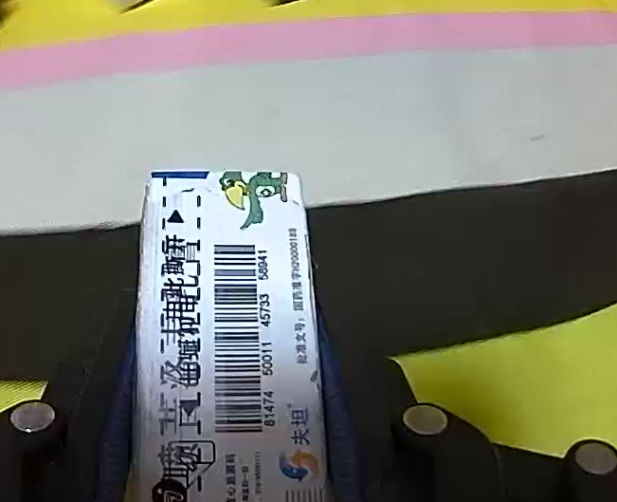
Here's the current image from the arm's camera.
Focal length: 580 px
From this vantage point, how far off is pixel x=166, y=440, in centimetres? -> ~8.9 centimetres
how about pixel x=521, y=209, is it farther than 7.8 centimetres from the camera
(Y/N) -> Y
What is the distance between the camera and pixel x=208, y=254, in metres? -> ~0.105 metres
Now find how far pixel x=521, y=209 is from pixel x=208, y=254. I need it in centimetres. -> ~9.5 centimetres
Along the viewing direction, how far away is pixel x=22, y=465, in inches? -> ~2.6 inches
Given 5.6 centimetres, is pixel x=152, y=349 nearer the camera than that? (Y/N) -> N
